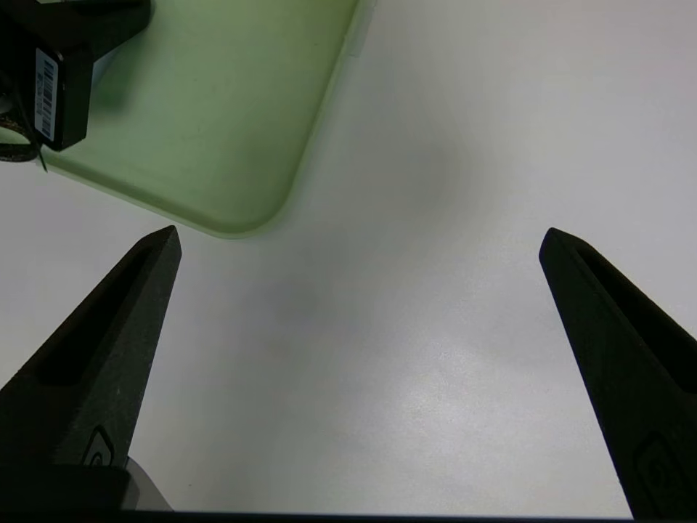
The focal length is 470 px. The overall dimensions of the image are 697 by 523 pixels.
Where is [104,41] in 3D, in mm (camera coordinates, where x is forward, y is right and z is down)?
(216, -116, -105)

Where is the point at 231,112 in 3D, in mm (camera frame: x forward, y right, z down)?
(246, -62, -79)

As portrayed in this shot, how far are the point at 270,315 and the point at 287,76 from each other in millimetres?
126

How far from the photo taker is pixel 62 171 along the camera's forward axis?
25.7cm

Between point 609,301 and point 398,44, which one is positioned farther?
point 398,44

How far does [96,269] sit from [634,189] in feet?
0.935

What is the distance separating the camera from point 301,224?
248 millimetres

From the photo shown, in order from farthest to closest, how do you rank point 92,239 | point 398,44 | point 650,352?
point 92,239 > point 398,44 > point 650,352

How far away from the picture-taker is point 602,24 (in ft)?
0.756

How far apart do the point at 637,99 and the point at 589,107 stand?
0.84 inches

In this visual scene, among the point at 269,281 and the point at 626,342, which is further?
the point at 269,281

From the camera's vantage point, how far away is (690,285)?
234 mm

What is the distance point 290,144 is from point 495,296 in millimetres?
130

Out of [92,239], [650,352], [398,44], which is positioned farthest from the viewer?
[92,239]

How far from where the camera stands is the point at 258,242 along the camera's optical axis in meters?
0.251

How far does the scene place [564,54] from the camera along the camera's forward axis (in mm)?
233

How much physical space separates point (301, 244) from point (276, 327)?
4.7 centimetres

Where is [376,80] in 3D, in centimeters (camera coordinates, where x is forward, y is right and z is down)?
(24.0, 1.4, -9.2)

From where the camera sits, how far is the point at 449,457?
249 mm

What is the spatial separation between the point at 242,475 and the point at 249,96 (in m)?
0.208

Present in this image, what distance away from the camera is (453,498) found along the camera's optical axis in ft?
0.821

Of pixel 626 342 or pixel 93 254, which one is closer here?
pixel 626 342

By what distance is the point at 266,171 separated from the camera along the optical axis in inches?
9.72
